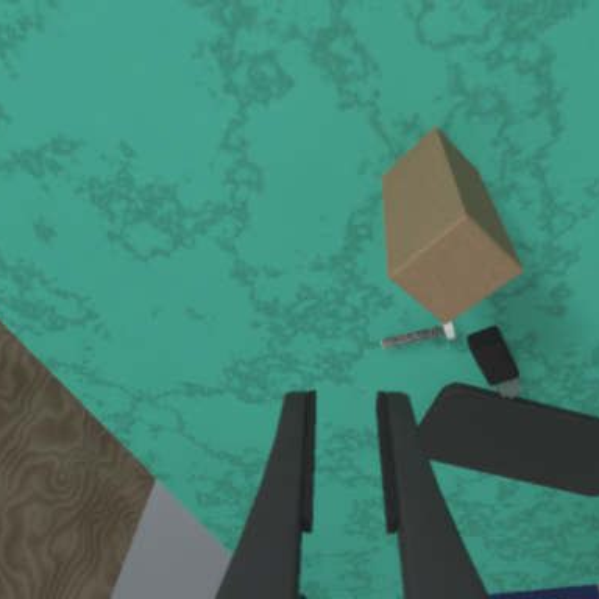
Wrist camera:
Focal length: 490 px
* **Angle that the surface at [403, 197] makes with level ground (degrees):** 90
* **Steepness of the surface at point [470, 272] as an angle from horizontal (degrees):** 0
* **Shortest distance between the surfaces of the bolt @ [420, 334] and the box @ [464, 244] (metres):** 0.060
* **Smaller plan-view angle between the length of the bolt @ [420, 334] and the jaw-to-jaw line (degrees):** 21
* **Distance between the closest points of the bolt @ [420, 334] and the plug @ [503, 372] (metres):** 0.008
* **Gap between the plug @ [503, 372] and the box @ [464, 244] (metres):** 0.076
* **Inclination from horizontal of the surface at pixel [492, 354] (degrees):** 2
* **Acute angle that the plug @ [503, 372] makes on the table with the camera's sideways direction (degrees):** 57
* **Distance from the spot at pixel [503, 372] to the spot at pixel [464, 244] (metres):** 0.141
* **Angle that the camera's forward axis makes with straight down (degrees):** 38
